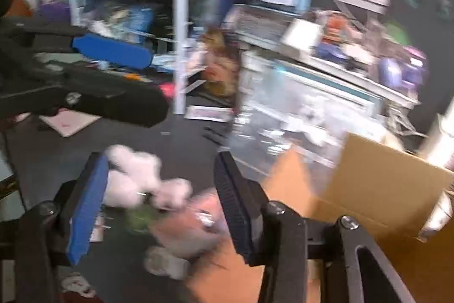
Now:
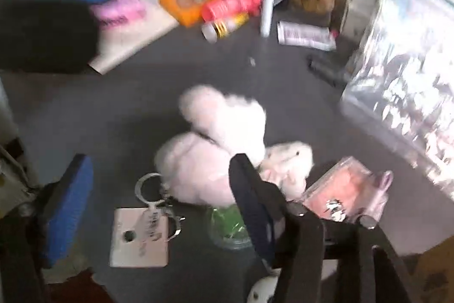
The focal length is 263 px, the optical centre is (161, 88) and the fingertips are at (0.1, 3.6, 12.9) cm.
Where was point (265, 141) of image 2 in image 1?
[160, 178]
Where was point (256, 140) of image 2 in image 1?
[153, 177]
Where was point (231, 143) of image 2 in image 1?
[136, 176]
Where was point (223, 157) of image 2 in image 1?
[131, 182]
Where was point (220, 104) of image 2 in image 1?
[130, 156]
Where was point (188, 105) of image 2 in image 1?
[111, 154]
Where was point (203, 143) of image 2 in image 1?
[120, 174]
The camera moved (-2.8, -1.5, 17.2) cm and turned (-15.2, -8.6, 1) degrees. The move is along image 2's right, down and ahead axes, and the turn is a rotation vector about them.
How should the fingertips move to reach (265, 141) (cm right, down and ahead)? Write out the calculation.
In image 1: (160, 178)
Lens distortion: too large to triangulate
Depth by eye ≈ 22.0 cm
Right of the camera ≈ 9.4 cm
Down from the camera ≈ 4.8 cm
From the fingertips = (right, down, depth) − fingertips = (9.4, 4.8, 22.0) − (0.1, 3.6, 12.9) = (9.3, 1.2, 9.1) cm
Between the fingers? no
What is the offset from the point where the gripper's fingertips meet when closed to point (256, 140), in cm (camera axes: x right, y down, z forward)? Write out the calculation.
In image 1: (153, 177)
Lens distortion: too large to triangulate
Depth by eye ≈ 17.7 cm
Right of the camera ≈ 6.8 cm
Down from the camera ≈ 3.7 cm
From the fingertips = (right, down, depth) − fingertips = (6.8, 3.7, 17.7) − (0.1, 3.6, 12.9) = (6.7, 0.1, 4.8) cm
Between the fingers? no
